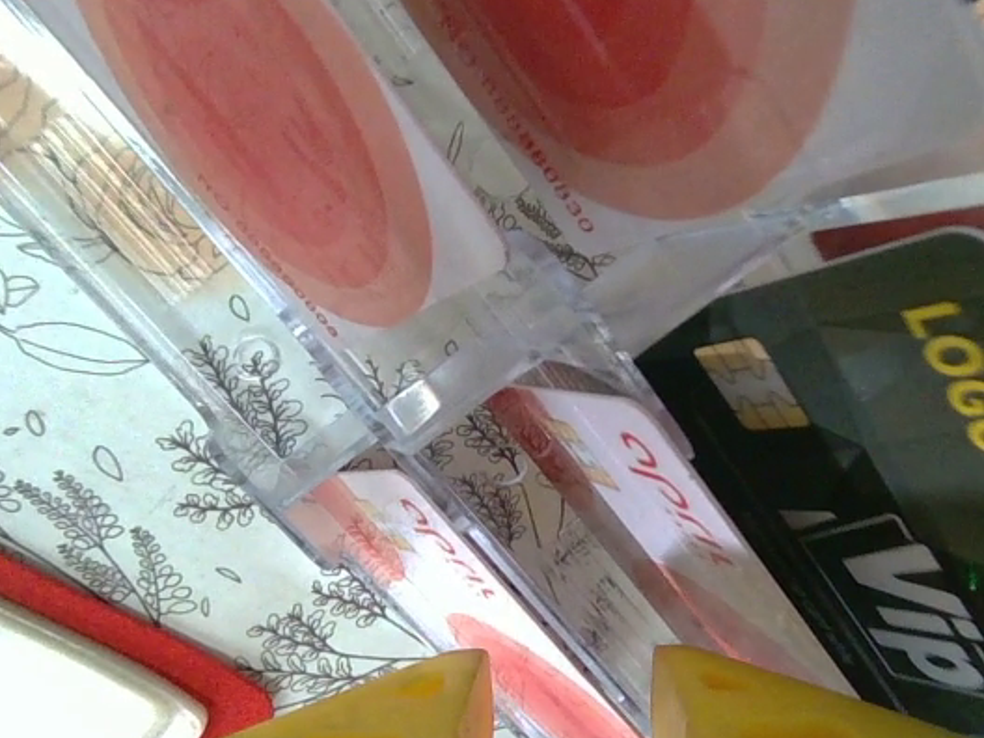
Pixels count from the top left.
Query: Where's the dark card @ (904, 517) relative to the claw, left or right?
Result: That's right.
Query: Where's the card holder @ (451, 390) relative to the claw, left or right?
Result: That's left.
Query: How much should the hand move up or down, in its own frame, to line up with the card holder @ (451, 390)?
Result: It's 1.4 in up.
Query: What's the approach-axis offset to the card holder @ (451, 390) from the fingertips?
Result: Around 0.4 in to go.
